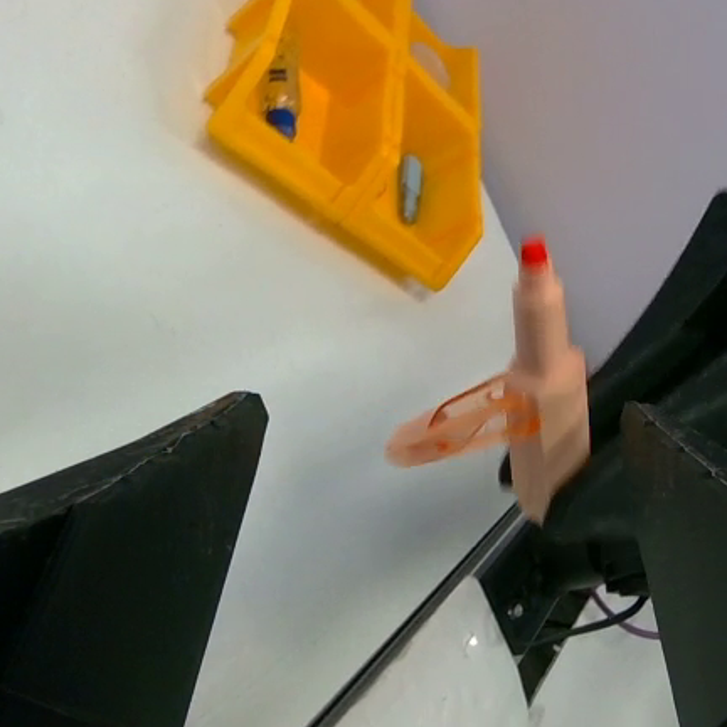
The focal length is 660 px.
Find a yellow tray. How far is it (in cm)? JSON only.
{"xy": [376, 108], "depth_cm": 54.1}
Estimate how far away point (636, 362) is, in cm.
19.5
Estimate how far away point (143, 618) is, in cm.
9.8
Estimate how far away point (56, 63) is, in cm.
39.3
